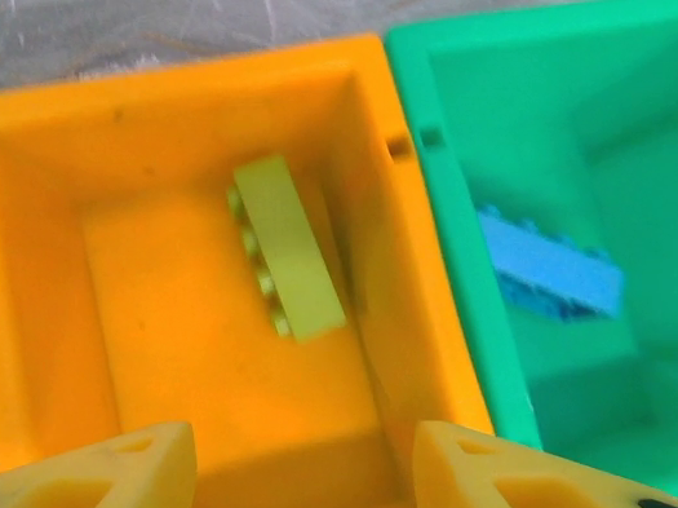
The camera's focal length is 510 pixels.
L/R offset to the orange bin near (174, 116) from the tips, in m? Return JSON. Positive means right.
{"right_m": -0.037}

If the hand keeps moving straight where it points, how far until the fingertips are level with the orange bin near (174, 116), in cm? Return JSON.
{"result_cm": 7.7}

